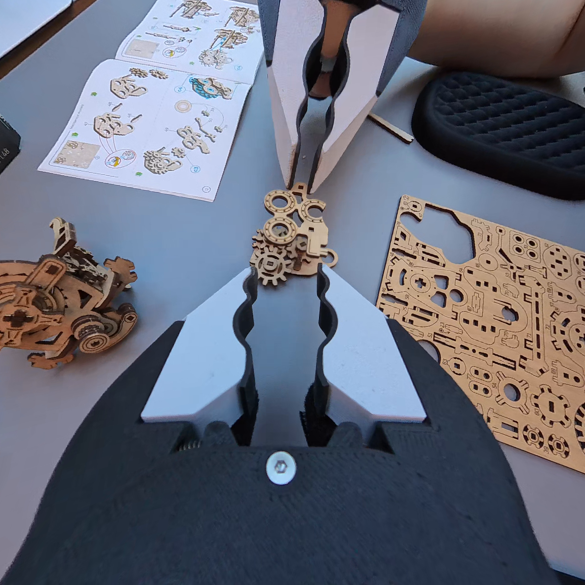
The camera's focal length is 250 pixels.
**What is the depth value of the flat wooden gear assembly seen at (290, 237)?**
15.4cm

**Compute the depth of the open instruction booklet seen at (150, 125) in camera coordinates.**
22.2cm

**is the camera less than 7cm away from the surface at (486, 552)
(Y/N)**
Y

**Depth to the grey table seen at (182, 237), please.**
18.8cm

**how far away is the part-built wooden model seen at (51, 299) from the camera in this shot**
11.7cm

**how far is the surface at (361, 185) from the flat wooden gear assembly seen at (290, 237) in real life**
11.0cm

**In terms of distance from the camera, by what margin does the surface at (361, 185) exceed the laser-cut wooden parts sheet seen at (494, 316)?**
3.8cm

